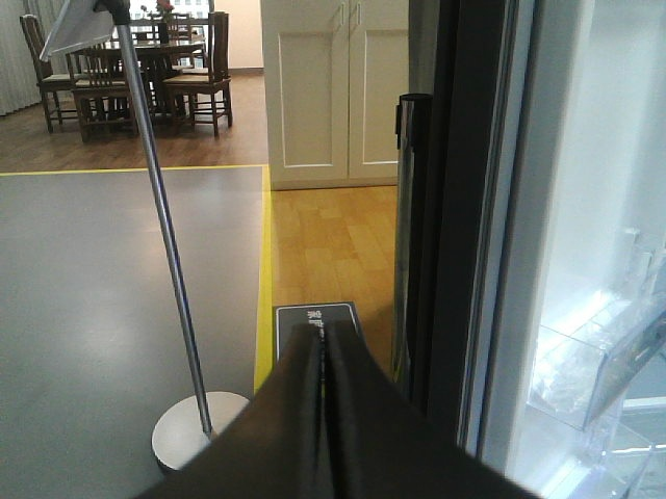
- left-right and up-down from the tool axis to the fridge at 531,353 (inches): 7.2 to the right / 7.4 down
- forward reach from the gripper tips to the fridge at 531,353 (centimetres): 26.4
